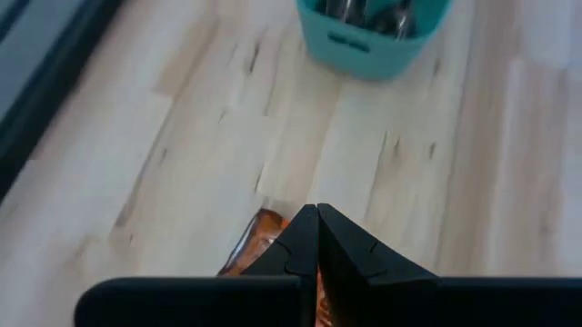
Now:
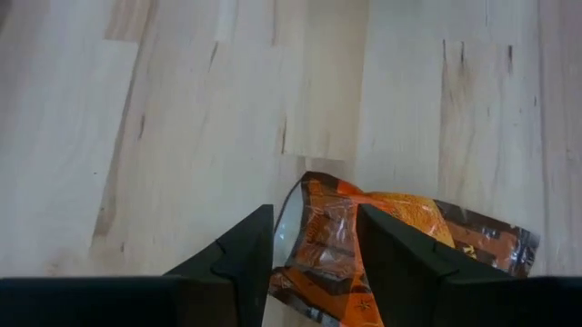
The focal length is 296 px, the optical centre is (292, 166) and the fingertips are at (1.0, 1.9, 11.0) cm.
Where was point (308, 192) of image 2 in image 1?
[259, 223]
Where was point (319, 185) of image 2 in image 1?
[270, 219]
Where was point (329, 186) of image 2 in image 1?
[275, 221]
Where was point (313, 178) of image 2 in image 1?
[266, 214]
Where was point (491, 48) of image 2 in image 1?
[419, 143]
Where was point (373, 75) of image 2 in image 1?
[330, 148]
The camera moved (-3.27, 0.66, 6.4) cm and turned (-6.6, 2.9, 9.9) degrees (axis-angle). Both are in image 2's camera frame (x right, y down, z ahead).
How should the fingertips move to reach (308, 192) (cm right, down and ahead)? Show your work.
In image 1: (259, 223)
Lens distortion: small
Without the rotation = (259, 223) rotated by (6.6, -2.9, -9.9) degrees = (252, 195)
Disparity in x = 252 - 308 = -56 px
Pixels from centre = 252 - 292 = -40 px
Depth = (focal length * move right - pixels from centre * move ahead) / disparity = (296 * (-3.27) - (-40) * 6.4) / (-56) = (-967.92 - (-256)) / (-56) = -711.92 / (-56) = 12.7 cm
Right of the camera = (x - centre x) * depth / focal length = (308 - 292) * 12.7 / 296 = 0.7 cm
Down from the camera = (y - centre y) * depth / focal length = (192 - 166) * 12.7 / 296 = 1.1 cm
From the fingertips = (right, down, depth) - fingertips = (0.7, 1.1, 12.7) - (1.0, 1.9, 11.0) = (-0.3, -0.8, 1.7) cm
Is that point where the fingertips would close? no
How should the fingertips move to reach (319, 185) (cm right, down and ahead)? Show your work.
In image 1: (270, 219)
Lens distortion: small
Without the rotation = (270, 219) rotated by (6.6, -2.9, -9.9) degrees = (262, 189)
Disparity in x = 262 - 319 = -57 px
Pixels from centre = 262 - 292 = -30 px
Depth = (focal length * move right - pixels from centre * move ahead) / disparity = (296 * (-3.27) - (-30) * 6.4) / (-57) = (-967.92 - (-192)) / (-57) = -775.92 / (-57) = 13.6 cm
Right of the camera = (x - centre x) * depth / focal length = (319 - 292) * 13.6 / 296 = 1.2 cm
Down from the camera = (y - centre y) * depth / focal length = (185 - 166) * 13.6 / 296 = 0.9 cm
From the fingertips = (right, down, depth) - fingertips = (1.2, 0.9, 13.6) - (1.0, 1.9, 11.0) = (0.2, -1.0, 2.6) cm
Is that point where the fingertips would close? no
